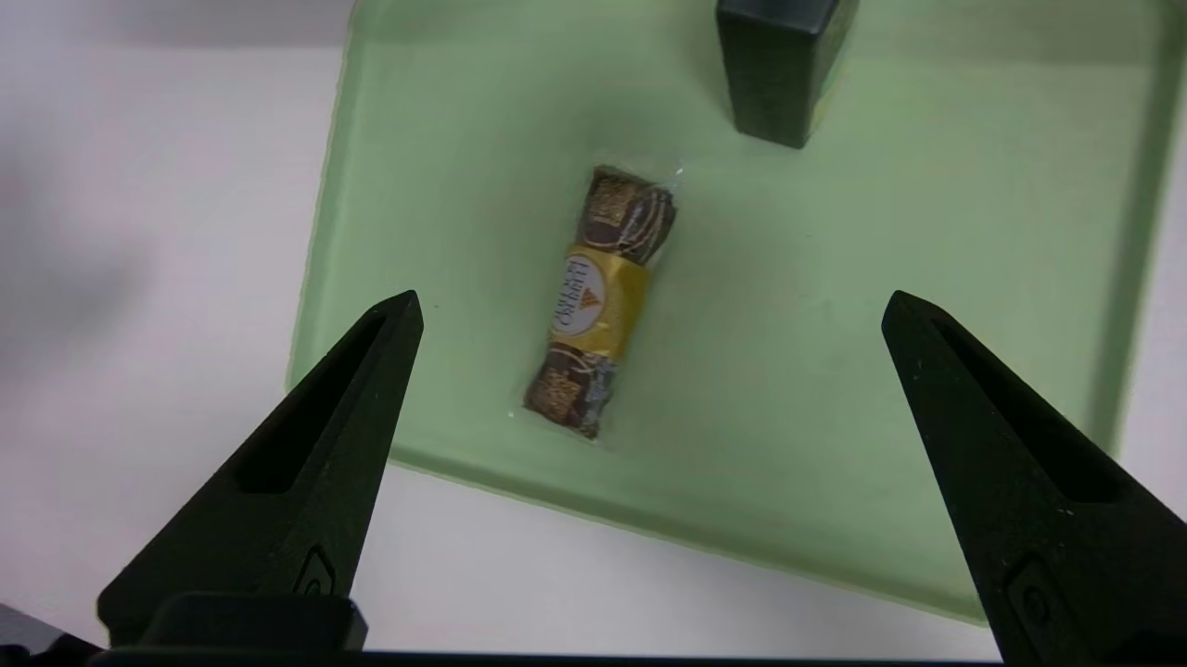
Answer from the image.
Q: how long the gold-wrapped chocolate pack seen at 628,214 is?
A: ~11.3 cm
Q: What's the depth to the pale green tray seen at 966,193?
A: ~25.1 cm
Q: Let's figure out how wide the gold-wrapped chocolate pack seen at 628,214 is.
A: ~3.7 cm
